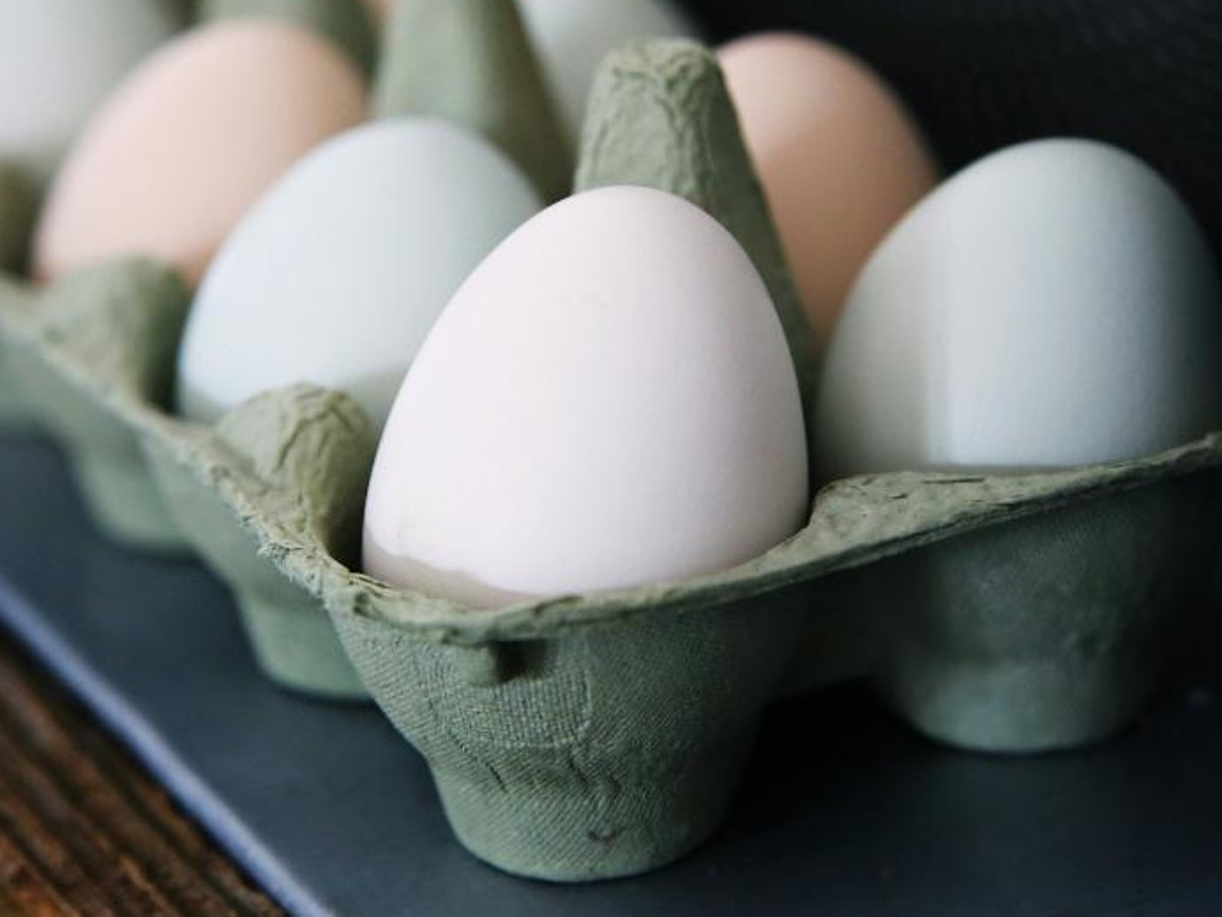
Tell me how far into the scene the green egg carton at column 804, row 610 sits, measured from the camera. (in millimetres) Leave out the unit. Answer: 353
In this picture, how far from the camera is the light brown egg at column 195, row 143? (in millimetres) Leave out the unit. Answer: 415
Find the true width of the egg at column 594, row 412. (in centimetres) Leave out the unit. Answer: 4.0
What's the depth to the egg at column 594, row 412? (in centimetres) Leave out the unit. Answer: 33.4
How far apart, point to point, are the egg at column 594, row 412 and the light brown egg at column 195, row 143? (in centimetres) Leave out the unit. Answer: 10.1
